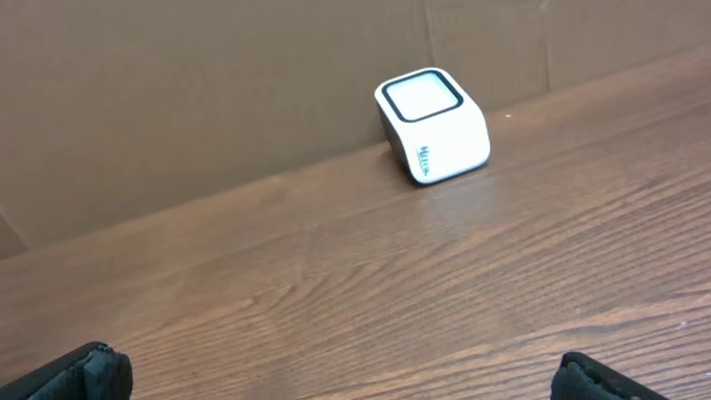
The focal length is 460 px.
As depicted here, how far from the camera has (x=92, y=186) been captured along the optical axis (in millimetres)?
641

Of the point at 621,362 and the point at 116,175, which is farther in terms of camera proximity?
the point at 116,175

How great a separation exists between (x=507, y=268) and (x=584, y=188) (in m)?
0.126

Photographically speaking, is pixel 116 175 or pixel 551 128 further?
pixel 116 175

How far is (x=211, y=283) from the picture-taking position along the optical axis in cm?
44.0

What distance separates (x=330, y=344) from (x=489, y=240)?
0.160 metres

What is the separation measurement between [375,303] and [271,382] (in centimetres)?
9.8

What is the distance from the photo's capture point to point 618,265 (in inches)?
12.97

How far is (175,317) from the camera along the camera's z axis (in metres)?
0.410

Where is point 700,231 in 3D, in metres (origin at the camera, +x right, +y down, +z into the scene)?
(0.249, 0.023, 0.338)

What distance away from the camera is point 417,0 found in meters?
0.559

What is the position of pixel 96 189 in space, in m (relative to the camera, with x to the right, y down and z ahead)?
(-0.375, -0.015, 0.644)

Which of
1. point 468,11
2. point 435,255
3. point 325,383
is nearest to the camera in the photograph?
point 325,383

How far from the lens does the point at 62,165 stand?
622 millimetres

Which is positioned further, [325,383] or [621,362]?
[325,383]

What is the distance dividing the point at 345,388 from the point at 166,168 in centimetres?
46.0

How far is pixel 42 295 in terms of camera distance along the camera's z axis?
0.510m

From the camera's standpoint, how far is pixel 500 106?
0.624m

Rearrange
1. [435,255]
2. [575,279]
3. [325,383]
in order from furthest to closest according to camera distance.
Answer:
1. [435,255]
2. [575,279]
3. [325,383]

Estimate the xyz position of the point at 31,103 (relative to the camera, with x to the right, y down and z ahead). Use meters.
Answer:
(-0.424, -0.126, 0.578)

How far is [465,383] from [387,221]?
0.200 metres

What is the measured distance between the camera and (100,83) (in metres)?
0.574

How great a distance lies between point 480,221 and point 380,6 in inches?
11.90
